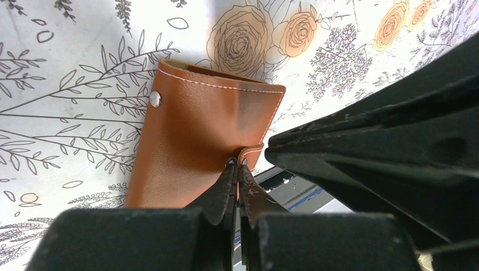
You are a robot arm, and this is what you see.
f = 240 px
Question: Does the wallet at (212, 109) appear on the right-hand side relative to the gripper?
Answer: No

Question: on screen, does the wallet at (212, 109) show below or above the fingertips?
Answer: Above

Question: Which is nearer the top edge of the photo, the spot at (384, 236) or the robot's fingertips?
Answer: The robot's fingertips

